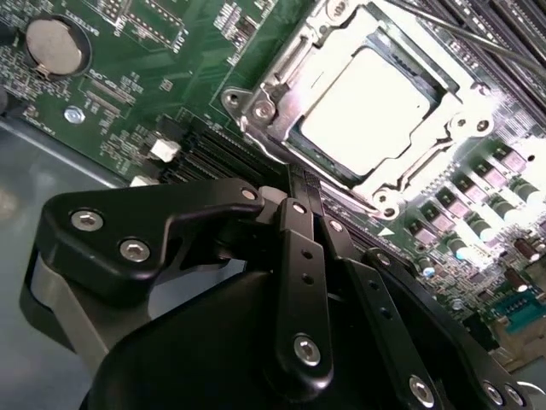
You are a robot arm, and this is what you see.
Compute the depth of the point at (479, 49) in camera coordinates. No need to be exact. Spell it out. One hundred thirty-one millimetres.
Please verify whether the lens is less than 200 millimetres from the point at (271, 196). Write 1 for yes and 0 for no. 1
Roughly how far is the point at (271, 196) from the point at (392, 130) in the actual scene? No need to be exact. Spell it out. Fifty-nine millimetres.
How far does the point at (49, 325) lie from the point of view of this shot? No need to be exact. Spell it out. Seventy-nine millimetres.
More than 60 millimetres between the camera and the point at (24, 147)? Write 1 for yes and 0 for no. 1
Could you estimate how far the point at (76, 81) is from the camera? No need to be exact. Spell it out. One hundred thirty-nine millimetres.
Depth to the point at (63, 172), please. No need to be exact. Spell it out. One hundred forty-eight millimetres.
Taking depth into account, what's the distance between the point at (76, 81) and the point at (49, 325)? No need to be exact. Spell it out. One hundred four millimetres.
